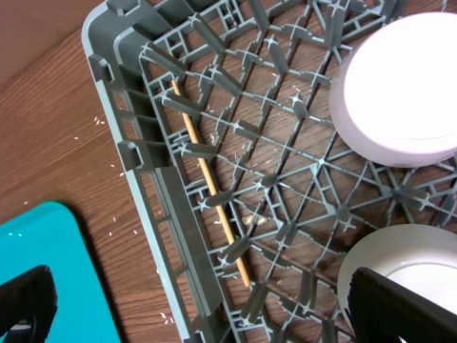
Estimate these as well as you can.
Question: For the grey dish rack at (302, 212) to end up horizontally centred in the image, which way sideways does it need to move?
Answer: left

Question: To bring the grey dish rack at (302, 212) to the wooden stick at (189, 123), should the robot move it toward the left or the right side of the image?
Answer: left

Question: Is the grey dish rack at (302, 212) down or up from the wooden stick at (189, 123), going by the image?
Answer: down

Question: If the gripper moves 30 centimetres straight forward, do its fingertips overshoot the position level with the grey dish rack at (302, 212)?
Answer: Yes

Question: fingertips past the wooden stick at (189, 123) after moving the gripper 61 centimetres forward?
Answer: Yes

